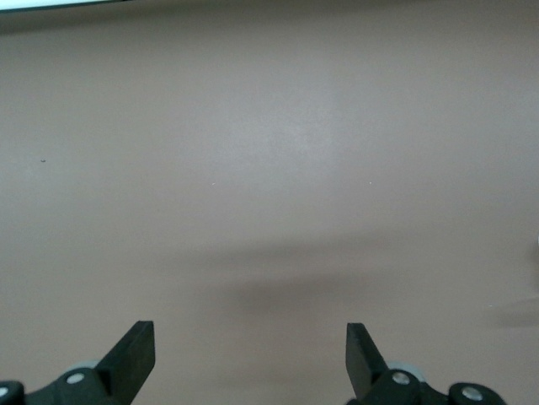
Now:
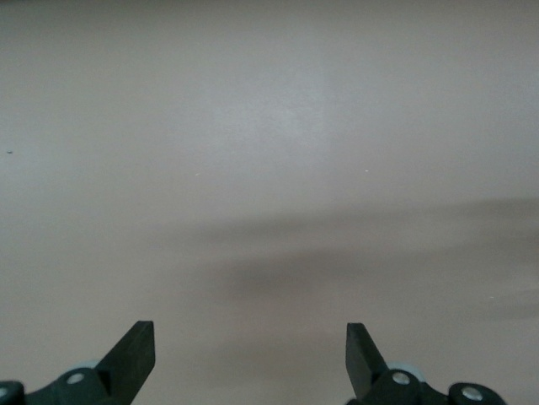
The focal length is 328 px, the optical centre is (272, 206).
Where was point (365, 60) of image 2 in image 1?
[369, 82]
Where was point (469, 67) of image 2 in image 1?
[464, 90]
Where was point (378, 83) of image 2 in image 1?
[381, 103]
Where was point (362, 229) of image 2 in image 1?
[366, 237]
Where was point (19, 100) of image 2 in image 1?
[55, 114]
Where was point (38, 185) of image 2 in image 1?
[66, 191]
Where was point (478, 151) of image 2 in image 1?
[474, 166]
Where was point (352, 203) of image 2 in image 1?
[357, 213]
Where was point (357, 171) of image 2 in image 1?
[361, 183]
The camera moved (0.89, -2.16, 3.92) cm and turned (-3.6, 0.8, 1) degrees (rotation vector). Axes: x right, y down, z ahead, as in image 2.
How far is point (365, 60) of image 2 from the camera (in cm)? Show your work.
Same point in image 1: (369, 82)
Lens distortion: small
With the camera's turn undone = (369, 82) rotated by (3.6, -0.8, -1) degrees = (364, 57)
Disparity in y = 57 − 60 = -3 px, too small to triangulate
Estimated depth ≈ 50.2 cm
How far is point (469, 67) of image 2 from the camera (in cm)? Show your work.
Same point in image 1: (464, 90)
Lens distortion: small
With the camera's turn undone = (464, 90) rotated by (3.6, -0.8, -1) degrees = (460, 64)
Disparity in x = 460 − 469 = -9 px, too small to triangulate
Estimated depth ≈ 49.9 cm
